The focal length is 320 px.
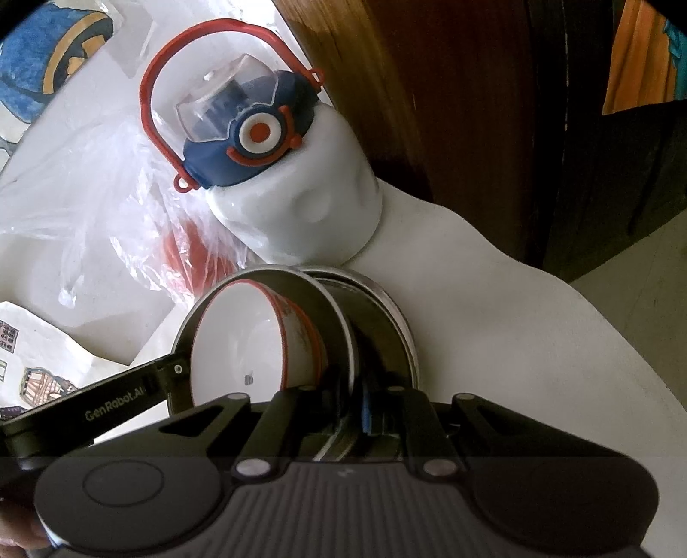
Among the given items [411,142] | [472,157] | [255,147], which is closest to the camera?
[255,147]

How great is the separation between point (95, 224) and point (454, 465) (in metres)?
0.31

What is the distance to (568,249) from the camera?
562mm

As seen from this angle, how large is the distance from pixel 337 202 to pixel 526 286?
12.8 cm

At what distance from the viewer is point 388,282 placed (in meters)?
0.22

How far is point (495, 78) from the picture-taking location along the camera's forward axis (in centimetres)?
20.8

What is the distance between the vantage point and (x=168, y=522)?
0.04m

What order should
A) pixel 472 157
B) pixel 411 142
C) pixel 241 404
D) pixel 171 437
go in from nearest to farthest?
pixel 171 437
pixel 241 404
pixel 411 142
pixel 472 157

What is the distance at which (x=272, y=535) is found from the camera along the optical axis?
37 mm

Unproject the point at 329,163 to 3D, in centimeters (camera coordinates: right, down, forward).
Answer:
(-1.0, -7.7, 17.1)

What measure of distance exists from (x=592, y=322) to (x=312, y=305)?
16.1 centimetres

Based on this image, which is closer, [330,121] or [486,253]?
[330,121]

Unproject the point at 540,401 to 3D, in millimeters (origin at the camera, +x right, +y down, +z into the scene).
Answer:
(107, 57, 145)

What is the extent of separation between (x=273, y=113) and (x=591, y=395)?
226 millimetres

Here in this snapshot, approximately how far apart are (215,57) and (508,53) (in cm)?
25.3

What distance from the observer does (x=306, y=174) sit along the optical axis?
6.56 inches

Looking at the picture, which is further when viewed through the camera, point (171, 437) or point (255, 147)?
point (255, 147)

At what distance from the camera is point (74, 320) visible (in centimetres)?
23.9

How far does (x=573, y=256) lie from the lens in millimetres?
602

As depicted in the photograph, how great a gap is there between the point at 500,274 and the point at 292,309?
132mm

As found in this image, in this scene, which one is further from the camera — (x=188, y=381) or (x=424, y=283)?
(x=424, y=283)

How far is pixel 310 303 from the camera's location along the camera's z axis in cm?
14.4

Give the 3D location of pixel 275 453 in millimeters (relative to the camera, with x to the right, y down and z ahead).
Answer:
(-15, 33, 60)
